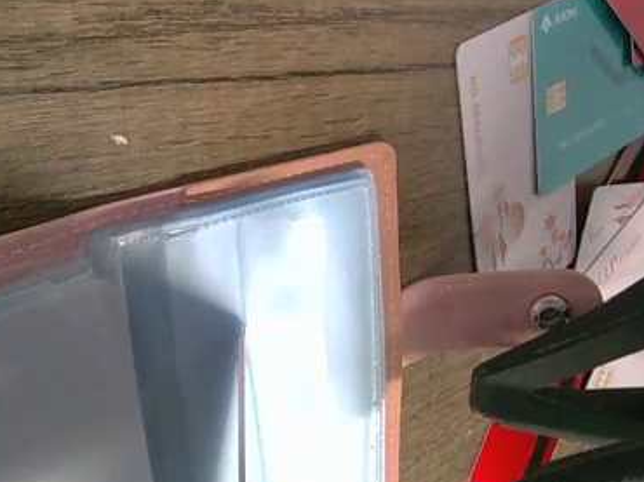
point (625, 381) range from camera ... 267 millimeters
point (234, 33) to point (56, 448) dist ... 81 millimeters
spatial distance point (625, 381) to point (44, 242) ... 233 millimeters
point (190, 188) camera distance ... 126 millimeters
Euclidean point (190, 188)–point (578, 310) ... 104 millimeters
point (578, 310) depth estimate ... 176 millimeters
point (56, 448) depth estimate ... 104 millimeters
